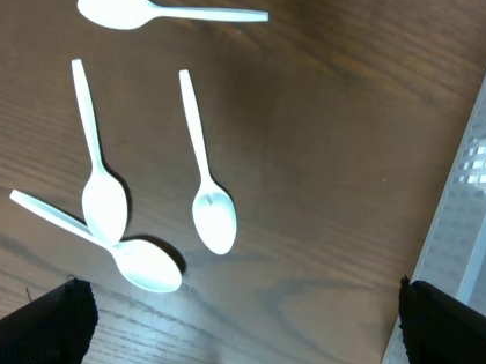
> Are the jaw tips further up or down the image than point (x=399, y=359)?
up
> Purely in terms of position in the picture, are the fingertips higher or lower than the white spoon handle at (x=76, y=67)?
lower
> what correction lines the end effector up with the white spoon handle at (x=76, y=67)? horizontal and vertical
0.151 metres left, 0.005 metres up
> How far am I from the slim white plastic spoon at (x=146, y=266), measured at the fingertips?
0.253 metres
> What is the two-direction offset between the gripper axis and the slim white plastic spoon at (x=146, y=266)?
0.085 metres left, 0.150 metres down
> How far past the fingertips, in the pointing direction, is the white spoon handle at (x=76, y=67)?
0.272 metres
